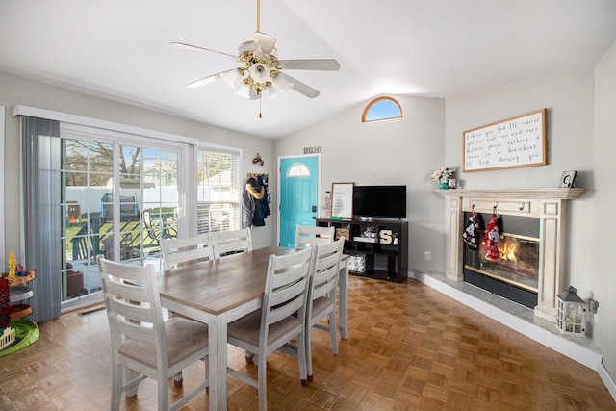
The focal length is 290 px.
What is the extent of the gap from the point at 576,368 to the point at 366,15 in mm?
3218

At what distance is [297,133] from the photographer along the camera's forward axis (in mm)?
5508

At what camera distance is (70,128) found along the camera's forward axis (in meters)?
3.02

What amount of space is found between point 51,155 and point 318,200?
143 inches

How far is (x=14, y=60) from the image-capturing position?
2.45 m

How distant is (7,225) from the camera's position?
2631 millimetres

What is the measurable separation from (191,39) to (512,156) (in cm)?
344

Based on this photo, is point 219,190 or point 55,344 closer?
point 55,344

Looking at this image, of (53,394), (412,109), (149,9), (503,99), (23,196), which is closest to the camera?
(53,394)

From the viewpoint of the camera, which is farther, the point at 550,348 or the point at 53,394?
the point at 550,348

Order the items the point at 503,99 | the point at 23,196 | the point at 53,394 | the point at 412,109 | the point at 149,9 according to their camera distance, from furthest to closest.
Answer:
the point at 412,109, the point at 503,99, the point at 23,196, the point at 149,9, the point at 53,394

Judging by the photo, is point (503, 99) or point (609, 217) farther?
point (503, 99)

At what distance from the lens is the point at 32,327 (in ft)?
8.45

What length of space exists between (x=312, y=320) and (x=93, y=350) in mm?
1806

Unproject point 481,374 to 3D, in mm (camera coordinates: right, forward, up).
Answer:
(1243, 2086, -1212)

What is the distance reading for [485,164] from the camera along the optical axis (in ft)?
11.4

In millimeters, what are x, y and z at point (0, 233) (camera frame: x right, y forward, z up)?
(-2710, 2570, -246)

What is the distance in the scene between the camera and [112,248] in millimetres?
3441

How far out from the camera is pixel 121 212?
3.53 m

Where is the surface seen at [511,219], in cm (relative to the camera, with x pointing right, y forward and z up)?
(219, 314, -16)

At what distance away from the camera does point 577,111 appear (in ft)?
8.46

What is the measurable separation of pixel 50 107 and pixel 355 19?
3.03m

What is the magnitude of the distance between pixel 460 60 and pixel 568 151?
1.30m
